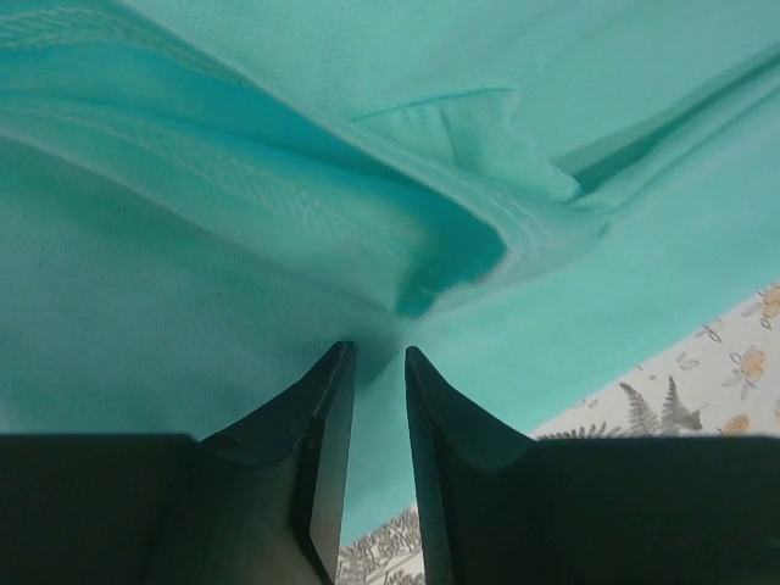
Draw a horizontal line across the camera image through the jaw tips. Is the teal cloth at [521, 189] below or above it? above
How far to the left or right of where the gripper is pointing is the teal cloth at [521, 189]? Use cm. right: 4.5
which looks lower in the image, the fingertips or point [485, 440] point [485, 440]
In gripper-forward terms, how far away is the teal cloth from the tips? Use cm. 4.0
